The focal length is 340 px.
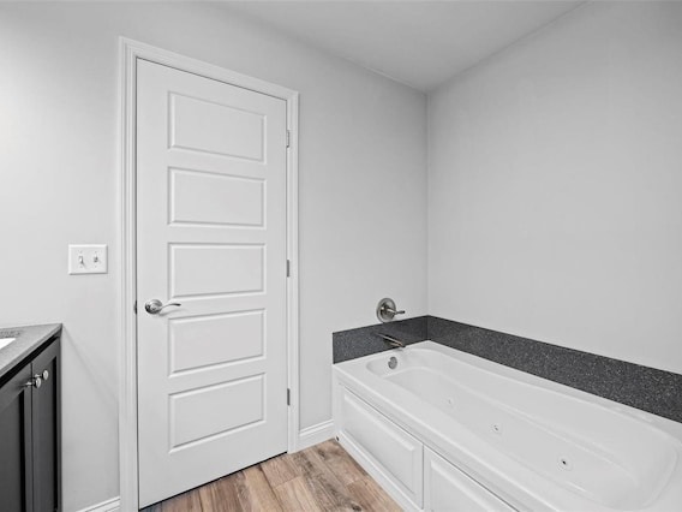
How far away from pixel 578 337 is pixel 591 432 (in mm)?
452

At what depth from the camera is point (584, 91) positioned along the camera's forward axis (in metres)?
1.73

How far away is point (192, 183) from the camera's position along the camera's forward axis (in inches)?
67.4

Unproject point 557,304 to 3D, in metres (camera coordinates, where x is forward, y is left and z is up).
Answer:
(1.85, -1.20, -0.27)

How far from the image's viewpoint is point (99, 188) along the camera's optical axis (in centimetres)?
150

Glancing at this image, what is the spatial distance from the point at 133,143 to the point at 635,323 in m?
2.49

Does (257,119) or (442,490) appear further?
(257,119)

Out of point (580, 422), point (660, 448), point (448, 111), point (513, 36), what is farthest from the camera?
point (448, 111)

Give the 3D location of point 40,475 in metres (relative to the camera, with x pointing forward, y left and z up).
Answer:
(1.21, 1.07, -0.78)

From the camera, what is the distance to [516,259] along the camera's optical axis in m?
2.05

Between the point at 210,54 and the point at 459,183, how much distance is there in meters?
1.75

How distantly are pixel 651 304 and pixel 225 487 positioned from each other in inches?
88.6

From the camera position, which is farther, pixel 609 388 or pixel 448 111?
pixel 448 111

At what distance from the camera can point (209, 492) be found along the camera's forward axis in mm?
1715

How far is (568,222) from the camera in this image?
5.91ft

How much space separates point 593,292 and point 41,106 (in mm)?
2665

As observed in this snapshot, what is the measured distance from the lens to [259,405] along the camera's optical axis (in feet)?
6.37

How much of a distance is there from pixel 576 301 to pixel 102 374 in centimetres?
235

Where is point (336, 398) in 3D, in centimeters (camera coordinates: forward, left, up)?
(217, 3, -92)

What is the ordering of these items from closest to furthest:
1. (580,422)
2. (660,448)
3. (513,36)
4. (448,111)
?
1. (660,448)
2. (580,422)
3. (513,36)
4. (448,111)

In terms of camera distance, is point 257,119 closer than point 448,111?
Yes

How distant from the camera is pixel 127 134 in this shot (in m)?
1.55

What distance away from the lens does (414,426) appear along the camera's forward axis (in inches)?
60.6
